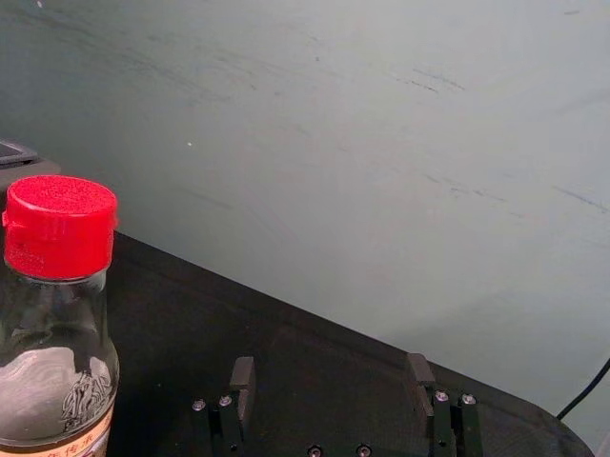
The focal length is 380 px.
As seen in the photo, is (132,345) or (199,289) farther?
(199,289)

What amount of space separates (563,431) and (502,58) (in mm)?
485

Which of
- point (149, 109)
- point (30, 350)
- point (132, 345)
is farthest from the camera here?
point (149, 109)

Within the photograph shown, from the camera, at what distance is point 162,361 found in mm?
281

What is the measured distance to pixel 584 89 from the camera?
53.9cm

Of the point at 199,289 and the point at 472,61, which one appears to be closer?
the point at 199,289

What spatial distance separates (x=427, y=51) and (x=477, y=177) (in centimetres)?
21.4

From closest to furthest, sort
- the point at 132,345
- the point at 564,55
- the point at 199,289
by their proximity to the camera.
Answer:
the point at 132,345 → the point at 199,289 → the point at 564,55

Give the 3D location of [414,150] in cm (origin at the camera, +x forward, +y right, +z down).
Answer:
(61.7, 18.1, -13.0)

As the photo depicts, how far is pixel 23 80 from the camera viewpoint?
71.9 centimetres

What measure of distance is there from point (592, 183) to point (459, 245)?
217 millimetres

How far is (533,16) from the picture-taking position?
1.707ft

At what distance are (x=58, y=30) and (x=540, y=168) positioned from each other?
861 mm

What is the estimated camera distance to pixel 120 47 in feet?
2.156

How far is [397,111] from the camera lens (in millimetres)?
601

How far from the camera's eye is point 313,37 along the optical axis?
0.588 m

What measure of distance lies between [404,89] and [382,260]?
30.0cm

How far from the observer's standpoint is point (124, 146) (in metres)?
0.724

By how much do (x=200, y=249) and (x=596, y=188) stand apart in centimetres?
70.4

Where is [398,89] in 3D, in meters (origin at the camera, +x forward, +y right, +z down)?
(0.589, 0.149, -0.220)

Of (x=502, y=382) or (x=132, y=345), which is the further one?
(x=502, y=382)

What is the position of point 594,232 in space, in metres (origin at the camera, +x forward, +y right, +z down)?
(0.604, 0.471, 0.005)

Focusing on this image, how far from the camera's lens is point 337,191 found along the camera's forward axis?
2.194 feet
